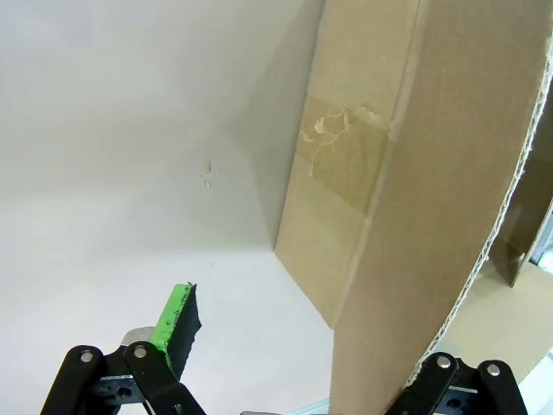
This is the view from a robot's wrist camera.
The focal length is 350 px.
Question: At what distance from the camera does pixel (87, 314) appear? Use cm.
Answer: 26.8 centimetres

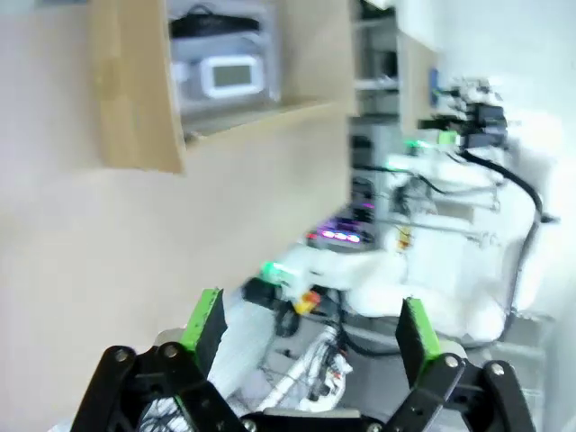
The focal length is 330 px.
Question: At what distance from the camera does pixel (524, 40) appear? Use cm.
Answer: 212.0 centimetres

